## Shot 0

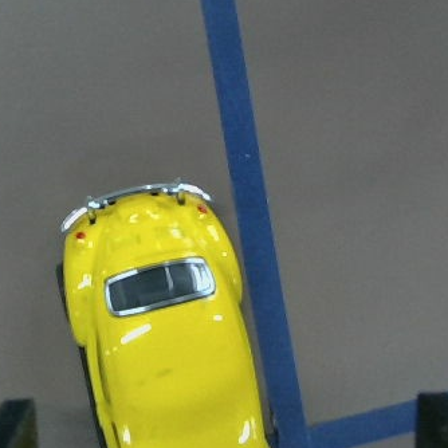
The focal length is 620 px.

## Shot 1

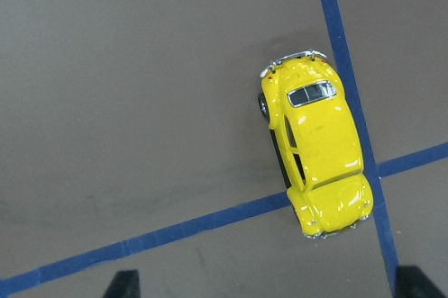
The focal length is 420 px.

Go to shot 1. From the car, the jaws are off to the left as seen in the photo.
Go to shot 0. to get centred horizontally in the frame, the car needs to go right.
